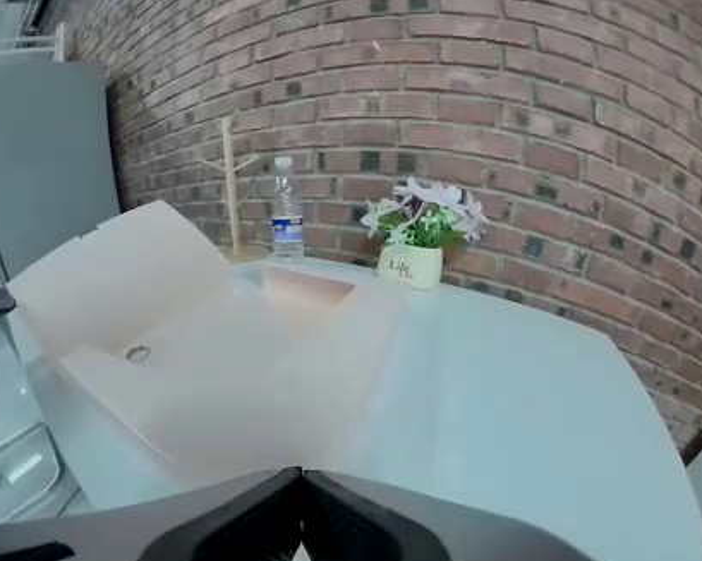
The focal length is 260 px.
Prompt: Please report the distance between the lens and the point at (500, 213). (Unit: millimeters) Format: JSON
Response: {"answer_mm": 507}

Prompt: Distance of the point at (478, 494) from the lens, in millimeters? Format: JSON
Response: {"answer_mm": 147}

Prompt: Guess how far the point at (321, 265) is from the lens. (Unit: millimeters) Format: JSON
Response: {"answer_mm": 599}

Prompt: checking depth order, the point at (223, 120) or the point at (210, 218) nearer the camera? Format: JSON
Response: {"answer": "point at (223, 120)"}

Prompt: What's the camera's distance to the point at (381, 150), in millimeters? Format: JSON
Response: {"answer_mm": 550}

